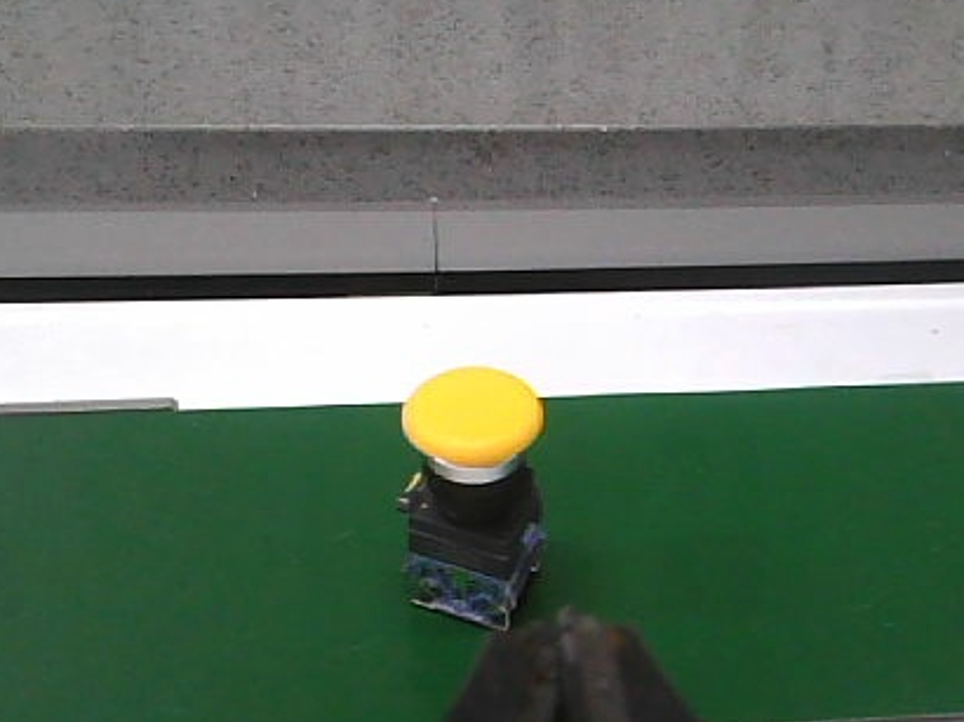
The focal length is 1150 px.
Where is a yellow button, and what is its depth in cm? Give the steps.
Location: (473, 415)
Opposite edges: (403, 417), (541, 417)
Size in pixels = 541 - 403 = 138 px
True size: about 3.8 cm
Distance from the camera = focal length * true size / size in pixels = 1150 * 3.8 / 138 = 31.7 cm
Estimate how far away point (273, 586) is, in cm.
36.0
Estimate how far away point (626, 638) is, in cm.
11.1
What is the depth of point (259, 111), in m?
0.536
